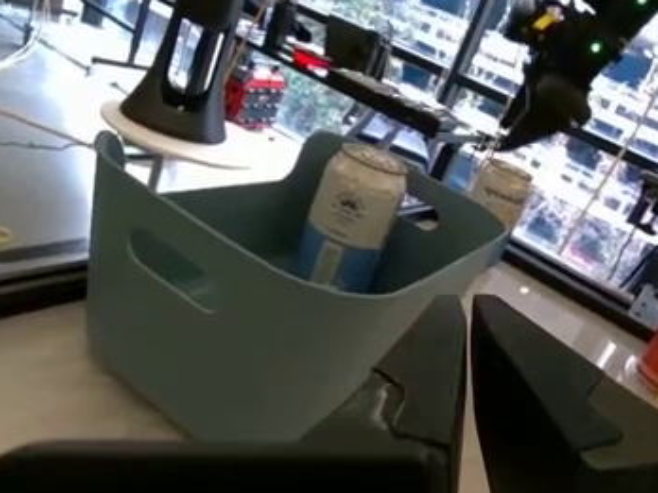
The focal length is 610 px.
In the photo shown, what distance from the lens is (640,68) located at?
2961mm

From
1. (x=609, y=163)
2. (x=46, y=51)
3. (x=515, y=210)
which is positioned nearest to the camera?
(x=515, y=210)

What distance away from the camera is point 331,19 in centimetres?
241.0

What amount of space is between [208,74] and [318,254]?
1.016m

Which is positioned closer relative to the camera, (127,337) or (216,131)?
(127,337)

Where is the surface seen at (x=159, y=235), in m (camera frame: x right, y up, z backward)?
(-0.077, 0.006, -0.294)

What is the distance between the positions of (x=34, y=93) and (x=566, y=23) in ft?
11.052

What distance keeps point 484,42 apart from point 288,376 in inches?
132.66

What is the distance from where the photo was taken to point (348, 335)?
270 mm

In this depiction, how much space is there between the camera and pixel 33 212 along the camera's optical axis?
2.344 metres

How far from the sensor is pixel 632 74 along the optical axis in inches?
117.39

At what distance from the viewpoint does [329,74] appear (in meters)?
2.270

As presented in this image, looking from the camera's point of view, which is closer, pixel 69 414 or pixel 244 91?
pixel 69 414

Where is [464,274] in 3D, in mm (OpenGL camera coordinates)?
(86, -18, -382)

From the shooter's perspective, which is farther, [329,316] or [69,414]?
[69,414]

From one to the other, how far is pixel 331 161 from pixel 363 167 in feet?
0.092

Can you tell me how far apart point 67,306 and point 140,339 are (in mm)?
106

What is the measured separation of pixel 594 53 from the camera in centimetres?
57.2

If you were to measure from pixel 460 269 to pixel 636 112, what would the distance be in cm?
313.5

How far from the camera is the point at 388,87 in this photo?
2.379 metres

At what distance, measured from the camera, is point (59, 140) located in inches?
119.25

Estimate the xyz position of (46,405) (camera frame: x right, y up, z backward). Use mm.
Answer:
(-142, -80, -329)

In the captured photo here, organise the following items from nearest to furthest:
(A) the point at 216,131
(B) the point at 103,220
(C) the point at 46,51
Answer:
(B) the point at 103,220 → (A) the point at 216,131 → (C) the point at 46,51
